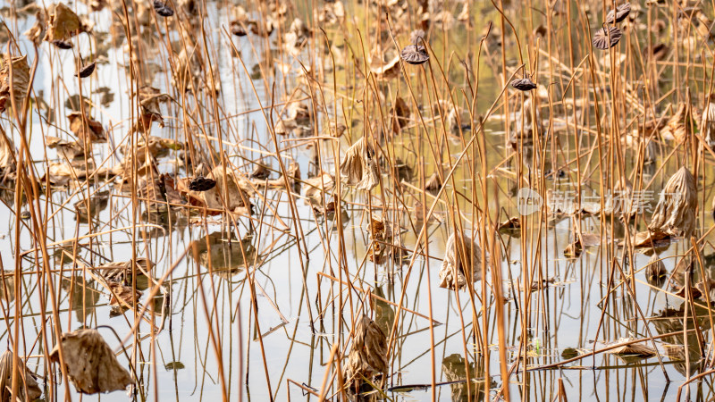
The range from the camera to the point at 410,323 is 4.48 m.
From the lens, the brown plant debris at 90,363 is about 3.12 m away.
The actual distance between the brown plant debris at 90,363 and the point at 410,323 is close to 1.61 m.
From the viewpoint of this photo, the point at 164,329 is 4.47 m away.
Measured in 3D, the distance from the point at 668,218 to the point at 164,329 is 1.81 m.
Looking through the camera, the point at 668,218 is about 4.17 m away.
